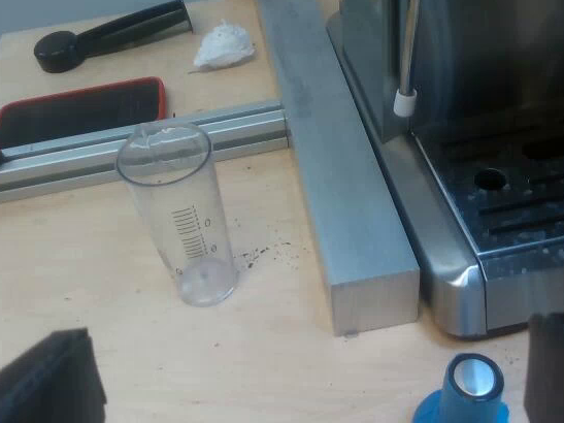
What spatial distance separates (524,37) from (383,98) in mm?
91

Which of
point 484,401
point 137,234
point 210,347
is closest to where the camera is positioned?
point 484,401

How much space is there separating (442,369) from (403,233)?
0.263 feet

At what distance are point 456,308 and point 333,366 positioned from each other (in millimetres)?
78

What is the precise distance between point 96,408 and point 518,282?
267mm

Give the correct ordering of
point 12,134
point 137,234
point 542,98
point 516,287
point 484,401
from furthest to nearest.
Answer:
point 12,134 → point 137,234 → point 542,98 → point 516,287 → point 484,401

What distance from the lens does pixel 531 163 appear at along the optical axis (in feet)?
1.258

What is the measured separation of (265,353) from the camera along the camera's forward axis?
0.374m

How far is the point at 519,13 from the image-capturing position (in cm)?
37.1

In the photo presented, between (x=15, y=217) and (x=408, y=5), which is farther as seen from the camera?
(x=15, y=217)

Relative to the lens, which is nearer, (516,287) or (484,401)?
(484,401)

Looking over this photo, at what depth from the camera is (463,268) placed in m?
0.334

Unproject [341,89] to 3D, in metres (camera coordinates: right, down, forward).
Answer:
(0.045, -0.092, 0.472)

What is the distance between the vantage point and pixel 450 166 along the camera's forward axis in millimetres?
390

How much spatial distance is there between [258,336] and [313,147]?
0.134 m

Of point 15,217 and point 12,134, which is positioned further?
point 12,134

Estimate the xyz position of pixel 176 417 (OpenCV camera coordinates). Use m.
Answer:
(-0.059, 0.116, 0.352)

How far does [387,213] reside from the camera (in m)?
0.374

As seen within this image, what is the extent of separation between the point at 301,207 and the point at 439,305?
0.145m

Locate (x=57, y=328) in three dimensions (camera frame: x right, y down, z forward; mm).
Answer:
(-144, 75, 405)

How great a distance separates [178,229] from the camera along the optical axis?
0.347 meters

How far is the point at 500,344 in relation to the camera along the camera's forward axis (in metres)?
0.361

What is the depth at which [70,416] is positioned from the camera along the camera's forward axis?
0.350 ft
